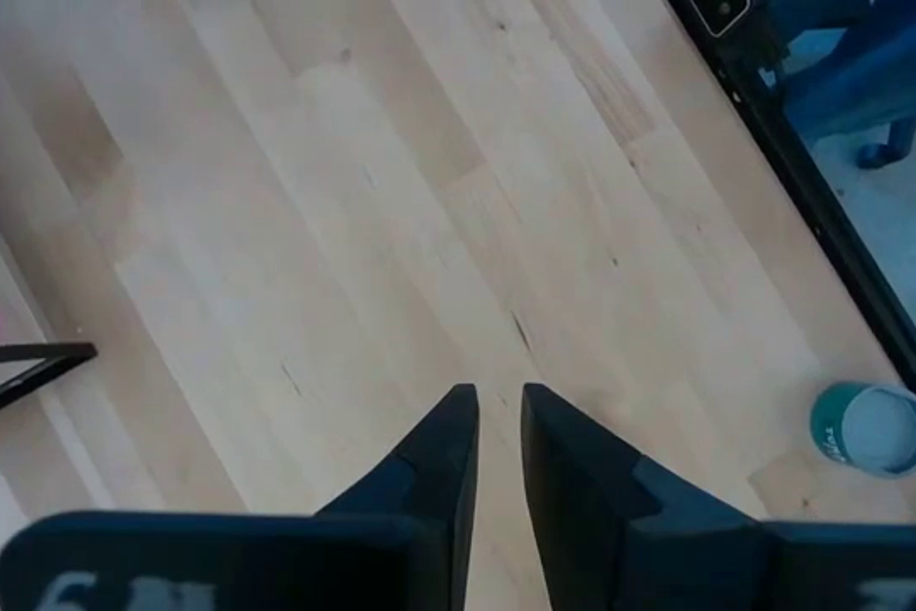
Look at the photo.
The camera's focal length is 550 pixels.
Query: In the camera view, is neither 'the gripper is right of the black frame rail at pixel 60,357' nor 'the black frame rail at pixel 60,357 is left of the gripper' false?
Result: yes
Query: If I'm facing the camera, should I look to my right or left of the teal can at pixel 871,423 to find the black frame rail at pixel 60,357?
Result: right
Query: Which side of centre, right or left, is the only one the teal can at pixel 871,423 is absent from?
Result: left
